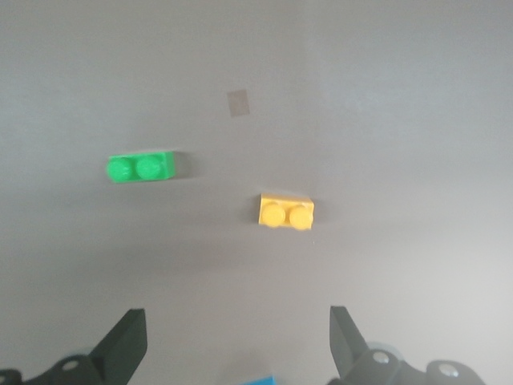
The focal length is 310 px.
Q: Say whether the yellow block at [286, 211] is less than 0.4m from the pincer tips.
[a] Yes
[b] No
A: [a]
